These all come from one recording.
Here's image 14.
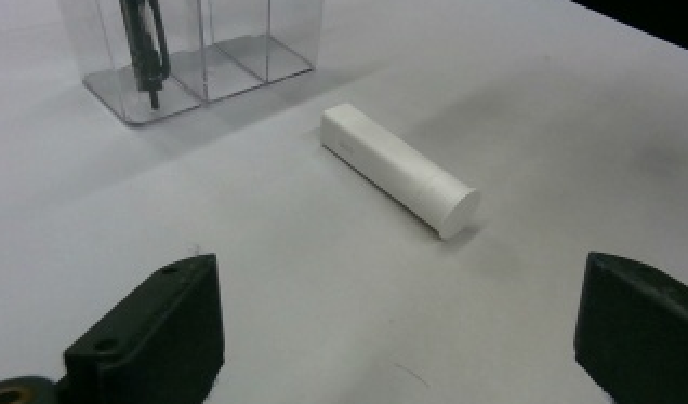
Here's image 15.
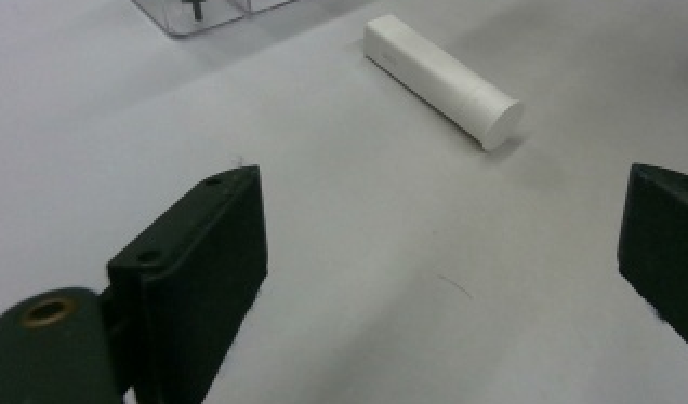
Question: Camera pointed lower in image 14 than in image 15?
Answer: no

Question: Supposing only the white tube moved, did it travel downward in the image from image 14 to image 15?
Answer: no

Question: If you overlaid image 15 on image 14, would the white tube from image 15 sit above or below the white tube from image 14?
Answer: above

